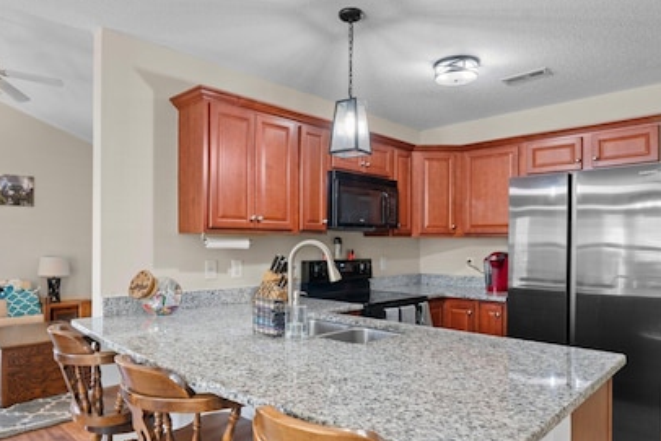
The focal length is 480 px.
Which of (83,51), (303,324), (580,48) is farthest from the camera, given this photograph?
(83,51)

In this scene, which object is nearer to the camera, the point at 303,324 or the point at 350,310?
the point at 303,324

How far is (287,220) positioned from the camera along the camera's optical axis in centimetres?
324

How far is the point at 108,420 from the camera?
6.17 feet

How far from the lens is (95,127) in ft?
8.95

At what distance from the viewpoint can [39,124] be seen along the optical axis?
6.24m

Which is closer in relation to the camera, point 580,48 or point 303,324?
point 303,324

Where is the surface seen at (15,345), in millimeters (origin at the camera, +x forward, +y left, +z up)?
(3609, 2438, -971)

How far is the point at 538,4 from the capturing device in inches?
92.8

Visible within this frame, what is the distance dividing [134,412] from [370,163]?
9.37ft

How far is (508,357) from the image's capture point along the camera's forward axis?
1728mm

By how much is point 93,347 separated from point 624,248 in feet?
9.67

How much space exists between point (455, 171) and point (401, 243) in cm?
88

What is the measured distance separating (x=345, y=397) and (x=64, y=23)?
101 inches

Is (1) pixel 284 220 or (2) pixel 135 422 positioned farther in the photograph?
(1) pixel 284 220

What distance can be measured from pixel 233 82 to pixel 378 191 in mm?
1442

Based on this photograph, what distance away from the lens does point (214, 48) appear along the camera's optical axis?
2919mm

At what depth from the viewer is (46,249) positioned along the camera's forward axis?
20.4 ft

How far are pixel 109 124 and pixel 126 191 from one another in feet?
1.26

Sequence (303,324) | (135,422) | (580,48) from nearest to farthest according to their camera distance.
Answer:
(135,422), (303,324), (580,48)

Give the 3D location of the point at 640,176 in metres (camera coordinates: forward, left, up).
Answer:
(2.86, -1.84, 0.26)

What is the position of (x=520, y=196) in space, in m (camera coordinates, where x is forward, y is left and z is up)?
(3.36, -1.32, 0.17)

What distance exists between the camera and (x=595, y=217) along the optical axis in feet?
9.90
